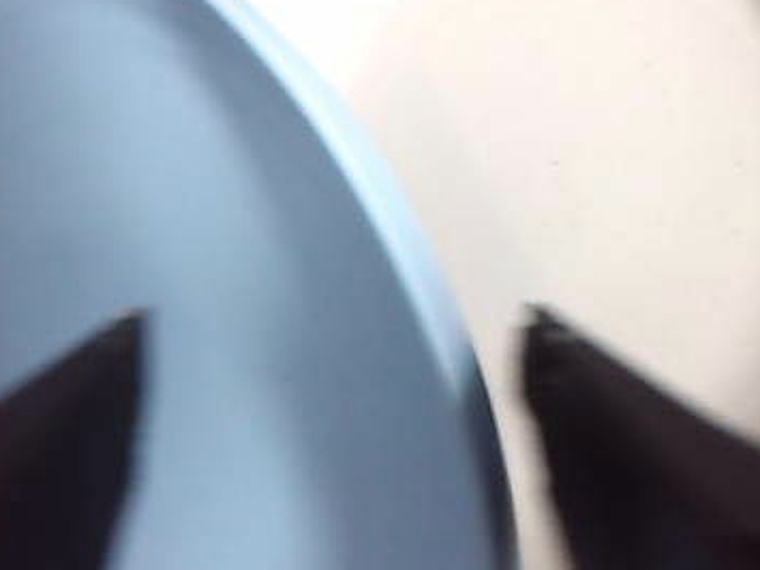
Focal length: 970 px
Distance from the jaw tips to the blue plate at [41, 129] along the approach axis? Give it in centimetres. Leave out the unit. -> 5.7
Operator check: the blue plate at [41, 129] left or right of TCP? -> left
